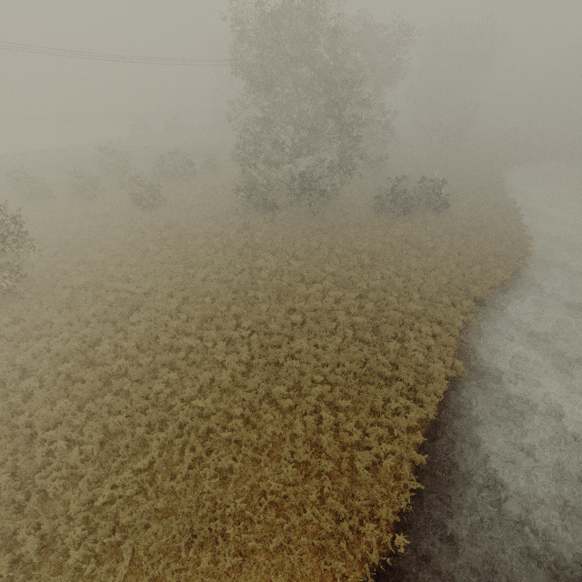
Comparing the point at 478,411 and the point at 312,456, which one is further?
the point at 478,411

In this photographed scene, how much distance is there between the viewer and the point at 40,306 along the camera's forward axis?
16016 mm

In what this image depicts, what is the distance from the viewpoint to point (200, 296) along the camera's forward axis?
16.7 m

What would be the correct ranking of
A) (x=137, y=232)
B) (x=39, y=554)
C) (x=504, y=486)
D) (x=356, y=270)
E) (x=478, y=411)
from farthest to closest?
(x=137, y=232) → (x=356, y=270) → (x=478, y=411) → (x=504, y=486) → (x=39, y=554)

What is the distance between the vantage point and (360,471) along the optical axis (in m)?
9.98

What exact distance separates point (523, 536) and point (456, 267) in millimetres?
16007

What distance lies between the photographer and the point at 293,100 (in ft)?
82.6

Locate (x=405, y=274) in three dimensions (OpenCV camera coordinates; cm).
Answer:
(760, -112, 1938)

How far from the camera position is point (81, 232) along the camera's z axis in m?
22.2

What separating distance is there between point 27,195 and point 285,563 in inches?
1357

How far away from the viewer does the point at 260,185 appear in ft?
78.0

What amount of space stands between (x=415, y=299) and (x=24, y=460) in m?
19.0

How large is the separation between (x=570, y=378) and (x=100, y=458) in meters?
20.8

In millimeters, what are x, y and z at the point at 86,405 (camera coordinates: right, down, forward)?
(-8106, 4532, 11555)

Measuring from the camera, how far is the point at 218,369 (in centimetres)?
1330

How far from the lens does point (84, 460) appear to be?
10.2m

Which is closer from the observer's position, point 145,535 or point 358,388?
point 145,535

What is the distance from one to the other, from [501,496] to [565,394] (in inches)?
270

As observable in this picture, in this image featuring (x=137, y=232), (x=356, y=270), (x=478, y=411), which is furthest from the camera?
(x=137, y=232)

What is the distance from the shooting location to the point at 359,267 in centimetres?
1998

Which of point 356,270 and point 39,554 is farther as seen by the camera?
point 356,270
